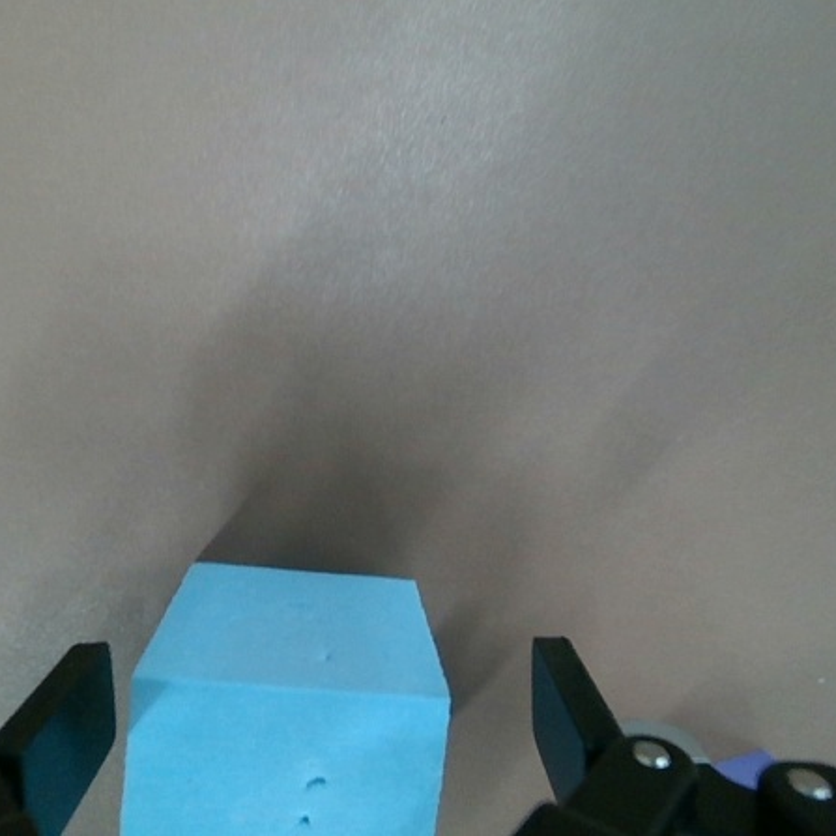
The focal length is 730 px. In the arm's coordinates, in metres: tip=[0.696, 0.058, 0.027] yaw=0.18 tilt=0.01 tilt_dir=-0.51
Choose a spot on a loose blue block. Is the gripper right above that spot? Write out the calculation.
Loose blue block: at (294, 689)
Going straight down, the gripper lands at: (323, 653)
Error right in the picture ≈ -0.003 m
Error up in the picture ≈ 0.009 m, after correcting for the viewing angle (in raw pixels, the point is below the landing spot)
Picture right, in the arm's axes = (cos(yaw), sin(yaw)) = (cos(0.18), sin(0.18)) = (0.984, 0.179)
Picture up, in the arm's axes = (-sin(yaw), cos(yaw)) = (-0.179, 0.984)
Move = error right × picture right + error up × picture up = -0.003 × (0.984, 0.179) + 0.009 × (-0.179, 0.984) = (-0.005, 0.008) m
New position = tip + move = (0.696, 0.058) + (-0.005, 0.008) = (0.691, 0.066) m
Length of the move = √((-0.005)² + 0.008²) = 0.009 m
Lined up (within 0.02 m)? 0.009 < 0.02, so yes
